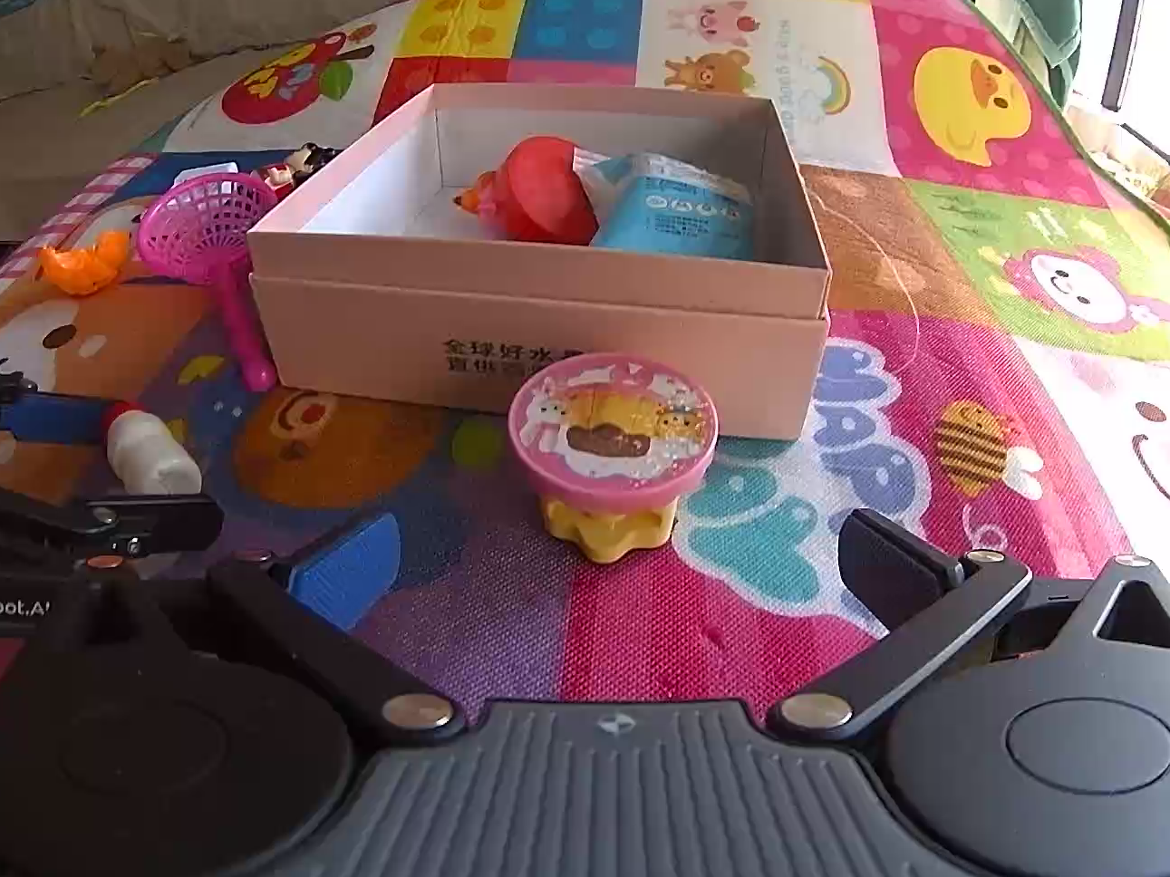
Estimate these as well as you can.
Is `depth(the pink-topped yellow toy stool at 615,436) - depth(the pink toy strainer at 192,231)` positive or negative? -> negative
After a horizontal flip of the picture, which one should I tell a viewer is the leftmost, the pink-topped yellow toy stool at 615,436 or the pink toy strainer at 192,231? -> the pink-topped yellow toy stool
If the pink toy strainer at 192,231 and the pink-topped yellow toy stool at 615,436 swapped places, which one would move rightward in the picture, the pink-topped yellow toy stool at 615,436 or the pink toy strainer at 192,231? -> the pink toy strainer
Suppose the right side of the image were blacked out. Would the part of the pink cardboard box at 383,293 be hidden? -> no
